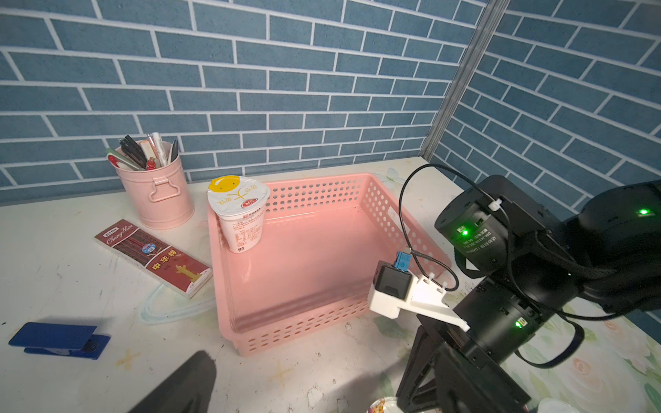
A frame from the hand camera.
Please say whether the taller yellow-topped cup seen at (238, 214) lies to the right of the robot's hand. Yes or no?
no
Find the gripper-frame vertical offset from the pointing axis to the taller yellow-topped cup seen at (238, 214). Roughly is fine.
6cm down
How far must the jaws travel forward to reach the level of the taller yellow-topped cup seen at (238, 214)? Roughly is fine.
about 24cm
